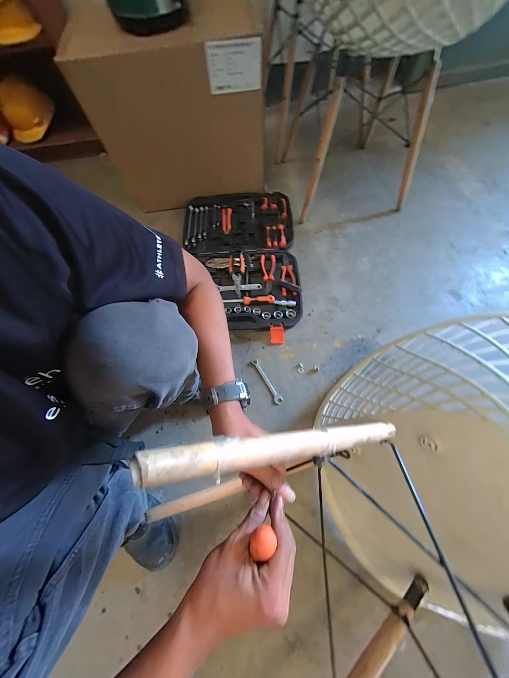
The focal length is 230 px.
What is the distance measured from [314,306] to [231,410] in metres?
0.583

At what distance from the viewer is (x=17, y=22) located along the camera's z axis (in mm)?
793

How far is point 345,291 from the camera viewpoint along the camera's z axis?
815 mm

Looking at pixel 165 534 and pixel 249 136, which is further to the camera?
pixel 249 136

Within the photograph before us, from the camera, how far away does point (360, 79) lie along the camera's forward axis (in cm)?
83.7

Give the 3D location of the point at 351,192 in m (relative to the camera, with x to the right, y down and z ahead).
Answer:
(0.431, -0.650, 0.998)

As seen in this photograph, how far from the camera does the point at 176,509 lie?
1.473ft

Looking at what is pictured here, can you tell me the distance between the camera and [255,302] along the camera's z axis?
2.511 ft

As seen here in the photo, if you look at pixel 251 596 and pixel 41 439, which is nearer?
pixel 251 596

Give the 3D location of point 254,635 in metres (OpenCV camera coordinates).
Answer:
(-0.001, 0.660, 0.500)

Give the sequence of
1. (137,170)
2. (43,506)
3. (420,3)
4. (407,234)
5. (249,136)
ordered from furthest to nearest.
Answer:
(137,170), (407,234), (249,136), (420,3), (43,506)

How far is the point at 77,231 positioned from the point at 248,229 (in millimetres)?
798

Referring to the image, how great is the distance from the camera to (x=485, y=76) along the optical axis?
3.556ft

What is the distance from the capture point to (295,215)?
3.565ft

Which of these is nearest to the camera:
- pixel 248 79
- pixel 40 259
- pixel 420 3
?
pixel 40 259

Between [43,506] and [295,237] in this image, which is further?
[295,237]

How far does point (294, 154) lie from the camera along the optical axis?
42.77 inches

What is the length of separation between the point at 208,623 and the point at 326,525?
48.3 cm

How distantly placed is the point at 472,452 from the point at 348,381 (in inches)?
12.76

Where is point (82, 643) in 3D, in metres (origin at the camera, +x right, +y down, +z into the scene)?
(-0.363, 0.643, 0.474)

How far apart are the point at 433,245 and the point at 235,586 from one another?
110.2cm

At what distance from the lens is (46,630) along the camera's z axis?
0.223m

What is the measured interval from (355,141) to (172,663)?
1.508 meters
